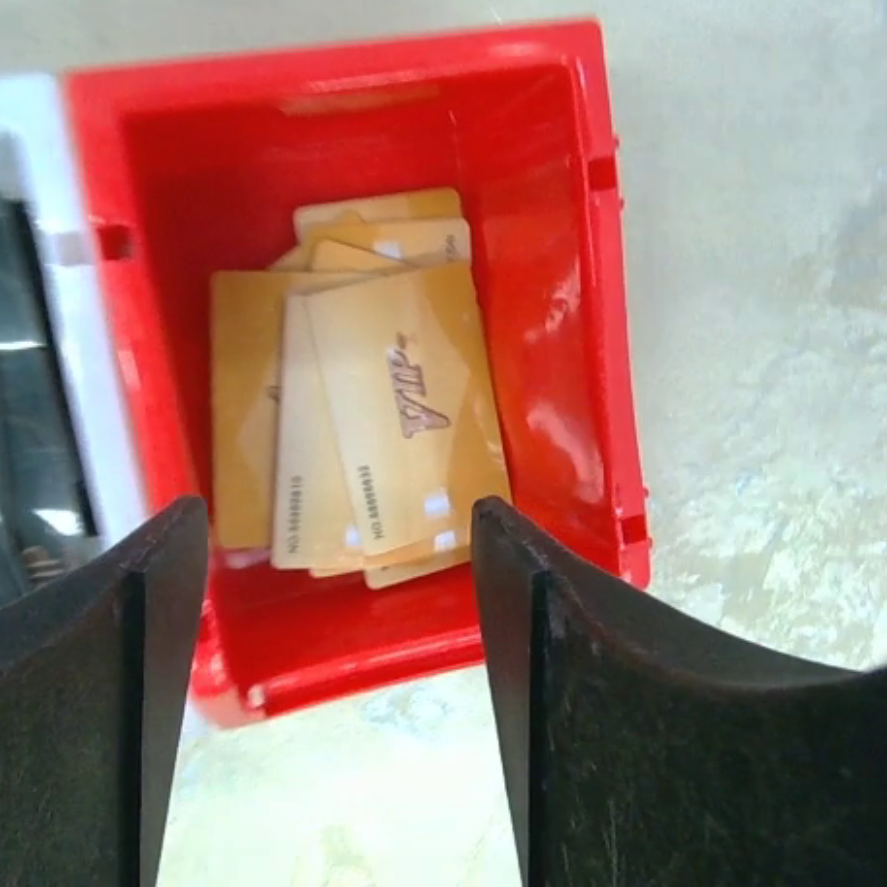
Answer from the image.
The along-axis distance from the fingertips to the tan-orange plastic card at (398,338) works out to 9.1 cm.
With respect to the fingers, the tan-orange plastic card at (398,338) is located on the right.
